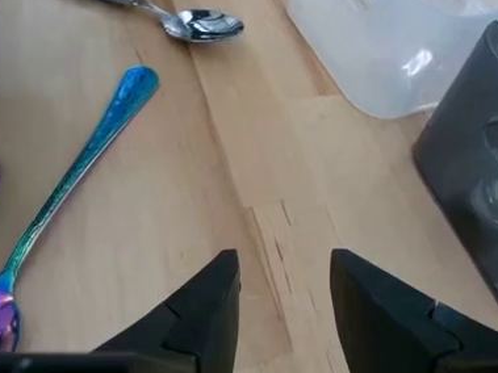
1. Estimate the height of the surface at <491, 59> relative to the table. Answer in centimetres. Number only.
7.8
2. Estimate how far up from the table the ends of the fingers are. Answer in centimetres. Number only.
8.8
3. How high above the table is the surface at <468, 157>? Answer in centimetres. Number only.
3.8
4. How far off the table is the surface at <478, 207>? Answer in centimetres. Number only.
2.6
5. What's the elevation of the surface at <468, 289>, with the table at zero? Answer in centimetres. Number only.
0.0
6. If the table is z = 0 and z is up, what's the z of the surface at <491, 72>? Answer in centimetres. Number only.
7.4
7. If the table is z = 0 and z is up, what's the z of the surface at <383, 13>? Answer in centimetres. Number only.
6.0
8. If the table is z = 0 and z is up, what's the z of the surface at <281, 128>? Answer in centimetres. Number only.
0.0
